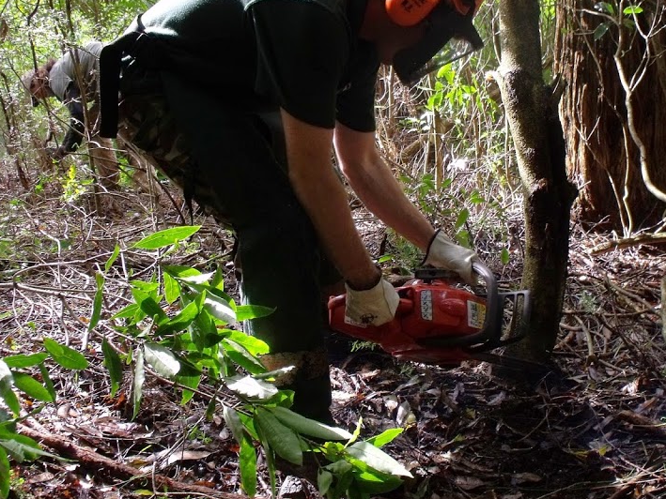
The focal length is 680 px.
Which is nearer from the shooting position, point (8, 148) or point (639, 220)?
point (639, 220)

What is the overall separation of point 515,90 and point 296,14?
2.90 feet

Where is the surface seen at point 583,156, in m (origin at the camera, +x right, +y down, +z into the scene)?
(1.57, -0.59, 4.18)

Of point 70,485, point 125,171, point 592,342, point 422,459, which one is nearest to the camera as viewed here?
point 70,485

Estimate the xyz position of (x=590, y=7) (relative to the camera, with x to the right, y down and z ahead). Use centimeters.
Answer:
(159, -150, 407)

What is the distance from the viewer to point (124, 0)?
5408mm

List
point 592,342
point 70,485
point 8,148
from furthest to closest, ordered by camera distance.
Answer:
point 8,148 → point 592,342 → point 70,485

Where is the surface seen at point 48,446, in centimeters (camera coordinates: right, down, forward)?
(-84, 58, 206)

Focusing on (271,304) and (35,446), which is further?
(271,304)

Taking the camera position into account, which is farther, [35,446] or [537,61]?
[537,61]

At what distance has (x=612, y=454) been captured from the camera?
2.27 metres

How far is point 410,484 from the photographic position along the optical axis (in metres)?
2.20

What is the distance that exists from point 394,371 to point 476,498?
3.07ft

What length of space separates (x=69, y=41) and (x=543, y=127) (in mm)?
2466

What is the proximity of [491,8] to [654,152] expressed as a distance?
164cm

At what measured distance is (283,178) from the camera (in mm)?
2274

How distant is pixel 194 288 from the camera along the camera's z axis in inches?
62.3

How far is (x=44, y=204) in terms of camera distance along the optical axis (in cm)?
440

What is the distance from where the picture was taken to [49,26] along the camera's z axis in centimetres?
368

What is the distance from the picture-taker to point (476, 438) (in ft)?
8.04

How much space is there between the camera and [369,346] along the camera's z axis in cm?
302

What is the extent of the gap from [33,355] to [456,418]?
1666 mm

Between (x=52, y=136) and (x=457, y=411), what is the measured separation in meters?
3.46
